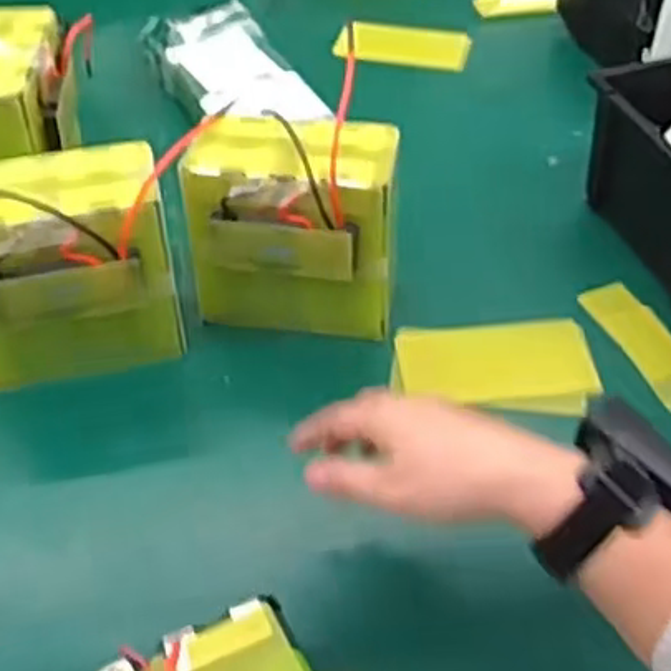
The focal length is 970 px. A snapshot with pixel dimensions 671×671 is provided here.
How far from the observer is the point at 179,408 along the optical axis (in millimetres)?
701

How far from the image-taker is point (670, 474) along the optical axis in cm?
46.8

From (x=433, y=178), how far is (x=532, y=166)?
9.3cm

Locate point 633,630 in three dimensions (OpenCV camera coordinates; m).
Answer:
(0.132, 0.129, 0.436)

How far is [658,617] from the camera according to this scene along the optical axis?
0.424m

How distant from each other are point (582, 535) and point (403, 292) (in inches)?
14.91

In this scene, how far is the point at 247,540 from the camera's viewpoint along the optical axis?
0.628 meters

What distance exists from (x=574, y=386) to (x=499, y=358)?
5.7 cm

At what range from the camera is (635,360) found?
716mm

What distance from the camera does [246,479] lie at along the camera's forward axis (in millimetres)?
663

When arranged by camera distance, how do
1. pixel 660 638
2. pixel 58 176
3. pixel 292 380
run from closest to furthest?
1. pixel 660 638
2. pixel 58 176
3. pixel 292 380

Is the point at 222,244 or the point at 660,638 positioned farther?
the point at 222,244

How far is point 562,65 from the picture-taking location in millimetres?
1000

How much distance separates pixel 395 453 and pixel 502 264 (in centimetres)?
32.9

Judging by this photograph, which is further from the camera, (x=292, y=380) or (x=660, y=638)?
(x=292, y=380)

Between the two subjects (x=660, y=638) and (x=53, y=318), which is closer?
(x=660, y=638)

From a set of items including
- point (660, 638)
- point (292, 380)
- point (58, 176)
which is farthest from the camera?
point (292, 380)

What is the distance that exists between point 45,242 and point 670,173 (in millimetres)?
435

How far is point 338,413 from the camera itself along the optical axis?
1.764 feet

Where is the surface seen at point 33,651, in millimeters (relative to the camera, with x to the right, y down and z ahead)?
(-173, 181, 579)

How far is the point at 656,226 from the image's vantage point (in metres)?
0.726

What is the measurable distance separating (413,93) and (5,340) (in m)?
0.503

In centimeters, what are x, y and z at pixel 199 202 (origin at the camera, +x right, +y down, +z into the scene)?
(-9.3, -9.2, 66.1)
